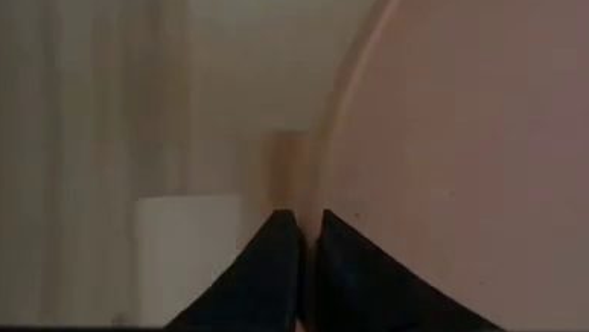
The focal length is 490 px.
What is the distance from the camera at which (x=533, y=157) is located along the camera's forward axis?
145mm

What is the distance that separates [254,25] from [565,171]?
11.4 cm

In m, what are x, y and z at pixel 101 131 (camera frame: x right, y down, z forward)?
(-0.071, -0.013, 0.177)

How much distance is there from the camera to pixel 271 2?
18.2 cm

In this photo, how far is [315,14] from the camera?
0.616 ft

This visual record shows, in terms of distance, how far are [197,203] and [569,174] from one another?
12.9cm

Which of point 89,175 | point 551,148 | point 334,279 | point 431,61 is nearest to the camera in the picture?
point 334,279

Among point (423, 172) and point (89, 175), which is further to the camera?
point (89, 175)

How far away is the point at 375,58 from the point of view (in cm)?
11.8

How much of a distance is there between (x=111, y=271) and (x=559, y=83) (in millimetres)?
169

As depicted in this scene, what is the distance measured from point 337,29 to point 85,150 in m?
0.11

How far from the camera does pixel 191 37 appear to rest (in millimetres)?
177

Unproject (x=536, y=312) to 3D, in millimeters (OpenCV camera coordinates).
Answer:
(73, 44, 154)

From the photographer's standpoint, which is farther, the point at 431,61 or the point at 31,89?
the point at 31,89

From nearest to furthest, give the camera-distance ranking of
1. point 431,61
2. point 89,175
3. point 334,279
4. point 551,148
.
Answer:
1. point 334,279
2. point 431,61
3. point 551,148
4. point 89,175

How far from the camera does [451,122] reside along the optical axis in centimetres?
13.3

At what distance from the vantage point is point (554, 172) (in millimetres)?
148

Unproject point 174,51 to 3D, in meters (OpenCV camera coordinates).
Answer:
(-0.044, -0.042, 0.177)

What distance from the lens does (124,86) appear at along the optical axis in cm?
17.5

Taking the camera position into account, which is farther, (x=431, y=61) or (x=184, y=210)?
(x=184, y=210)

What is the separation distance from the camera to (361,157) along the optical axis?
0.403 ft

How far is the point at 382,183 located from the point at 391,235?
0.046 feet
